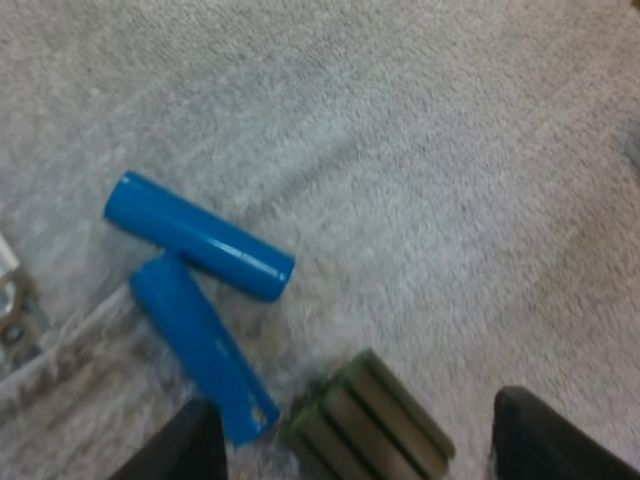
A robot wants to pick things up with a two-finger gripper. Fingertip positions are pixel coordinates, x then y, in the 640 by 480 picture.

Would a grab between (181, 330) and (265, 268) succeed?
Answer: No

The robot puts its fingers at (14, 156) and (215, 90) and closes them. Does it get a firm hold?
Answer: No

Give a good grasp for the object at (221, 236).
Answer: [[121, 346], [300, 238]]

